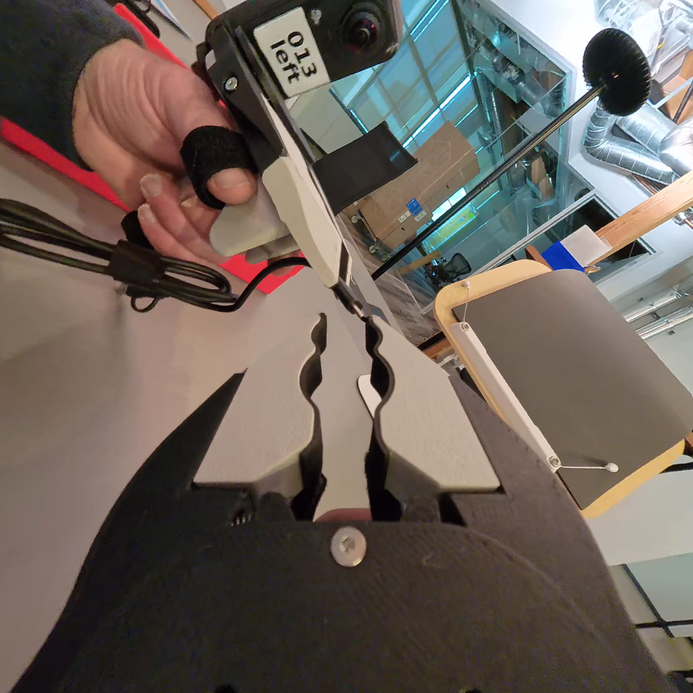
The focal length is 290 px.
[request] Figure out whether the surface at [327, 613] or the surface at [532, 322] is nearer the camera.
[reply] the surface at [327, 613]
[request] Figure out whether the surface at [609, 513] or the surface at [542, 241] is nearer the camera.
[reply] the surface at [609, 513]
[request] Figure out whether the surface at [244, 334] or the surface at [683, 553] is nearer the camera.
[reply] the surface at [244, 334]
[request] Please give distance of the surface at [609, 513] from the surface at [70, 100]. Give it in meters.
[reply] 5.208 meters
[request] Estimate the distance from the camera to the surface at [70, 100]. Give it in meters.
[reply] 0.150 meters
